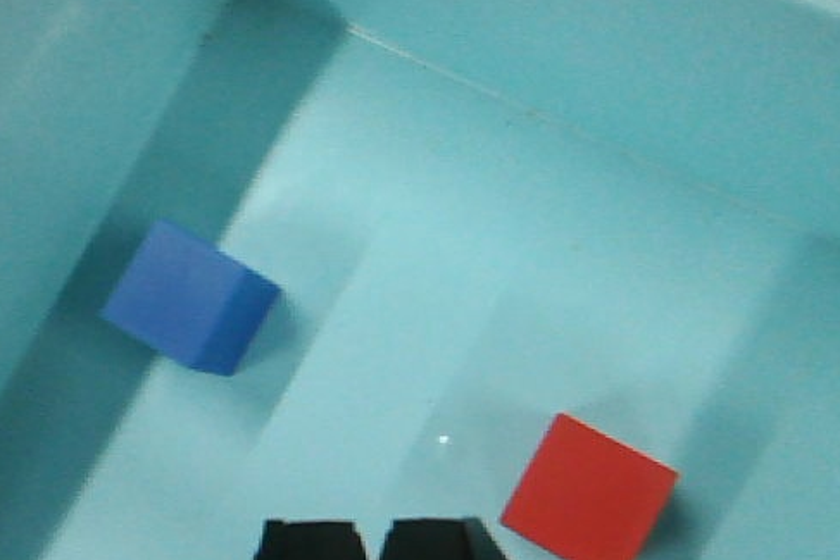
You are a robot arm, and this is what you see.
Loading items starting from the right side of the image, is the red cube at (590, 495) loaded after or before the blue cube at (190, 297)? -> before
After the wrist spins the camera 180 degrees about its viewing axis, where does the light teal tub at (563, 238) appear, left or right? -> left
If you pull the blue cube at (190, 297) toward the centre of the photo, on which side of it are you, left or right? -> right
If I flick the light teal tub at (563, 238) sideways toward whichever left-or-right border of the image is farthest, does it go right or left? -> left
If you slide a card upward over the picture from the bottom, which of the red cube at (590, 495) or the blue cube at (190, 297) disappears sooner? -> the red cube
